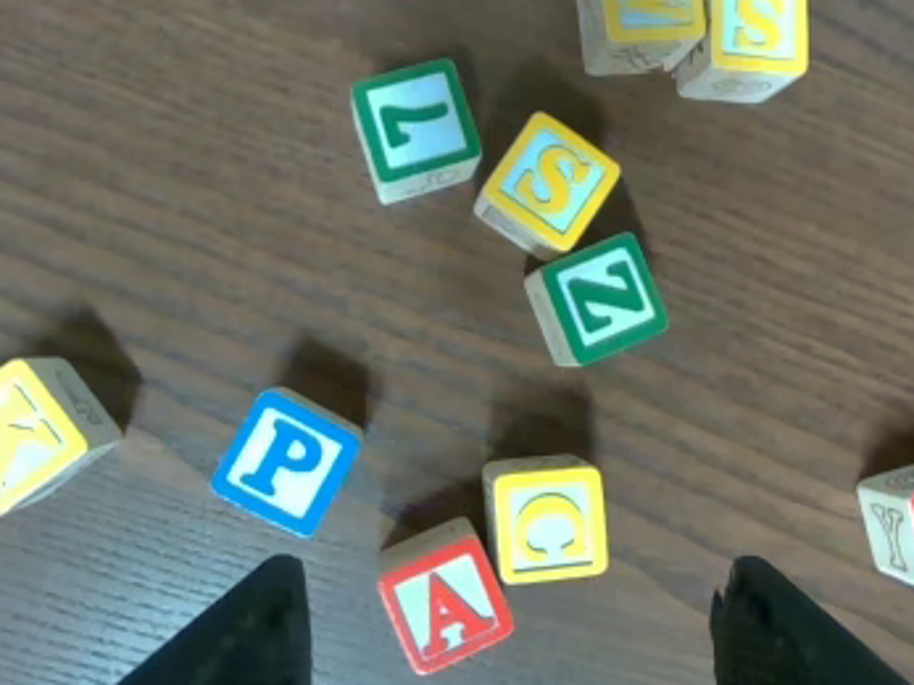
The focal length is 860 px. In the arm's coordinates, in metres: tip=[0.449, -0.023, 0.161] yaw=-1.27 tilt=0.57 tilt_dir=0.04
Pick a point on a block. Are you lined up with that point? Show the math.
Block: at (22, 430)
Going straight down, the gripper lands at: (414, 467)
Error right in the picture ≈ -0.102 m
Error up in the picture ≈ 0.013 m
Picture right, in the arm's axes = (cos(yaw), sin(yaw)) = (cos(-1.27), sin(-1.27)) = (0.296, -0.955)
Picture up, in the arm's axes = (-sin(yaw), cos(yaw)) = (0.955, 0.296)
Move = error right × picture right + error up × picture up = -0.102 × (0.296, -0.955) + 0.013 × (0.955, 0.296) = (-0.018, 0.101) m
Target = tip + move = (0.449, -0.023) + (-0.018, 0.101) = (0.431, 0.078) m
Distance to move = √((-0.018)² + 0.101²) = 0.103 m
Lined up (within 0.02 m)? 0.103 ≥ 0.02, so no
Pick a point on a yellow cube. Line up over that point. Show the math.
Yellow cube: at (543, 491)
Going straight down, the gripper lands at: (414, 467)
Error right in the picture ≈ 0.034 m
Error up in the picture ≈ -0.003 m
Picture right, in the arm's axes = (cos(yaw), sin(yaw)) = (cos(-1.27), sin(-1.27)) = (0.296, -0.955)
Picture up, in the arm's axes = (-sin(yaw), cos(yaw)) = (0.955, 0.296)
Move = error right × picture right + error up × picture up = 0.034 × (0.296, -0.955) + (-0.003) × (0.955, 0.296) = (0.007, -0.033) m
Target = tip + move = (0.449, -0.023) + (0.007, -0.033) = (0.456, -0.056) m
Distance to move = √(0.007² + (-0.033)²) = 0.034 m
Lined up before moving (within 0.02 m)? 0.034 ≥ 0.02, so no
